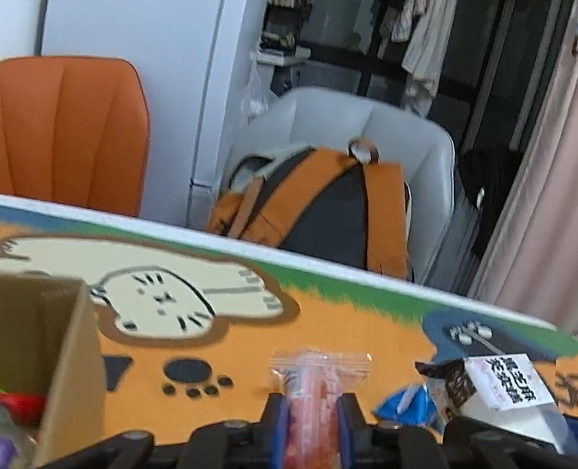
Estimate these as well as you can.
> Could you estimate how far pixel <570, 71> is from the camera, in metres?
About 1.30m from the camera.
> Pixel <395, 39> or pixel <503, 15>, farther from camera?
Pixel <503, 15>, I'd say.
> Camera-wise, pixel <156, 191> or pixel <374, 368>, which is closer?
Pixel <374, 368> is closer to the camera.
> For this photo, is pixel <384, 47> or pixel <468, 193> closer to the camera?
The closer one is pixel <468, 193>.
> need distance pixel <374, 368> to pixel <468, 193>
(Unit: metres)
I get 1.52m.
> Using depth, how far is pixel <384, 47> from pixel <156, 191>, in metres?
I'd say 2.41m.
